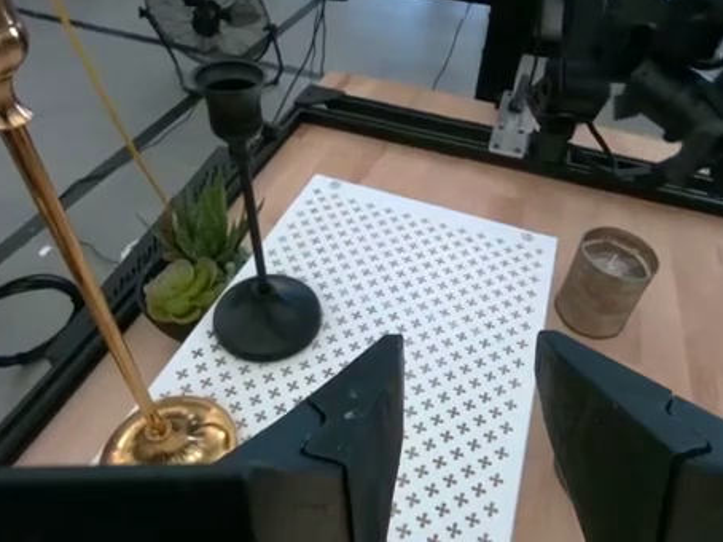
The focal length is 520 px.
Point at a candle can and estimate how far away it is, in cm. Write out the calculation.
Position in the image: (613, 268)
Edge pixels: (572, 263), (636, 302)
Size in pixels = √((636 − 572)² + (302 − 263)²) = 75 px
Physical size ≈ 7.0 cm
Distance = focal length × physical size ÷ size in pixels = 520 × 7.0 ÷ 75 = 48.5 cm
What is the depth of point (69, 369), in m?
0.429
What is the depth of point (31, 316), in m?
1.434
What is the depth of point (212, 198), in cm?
44.6
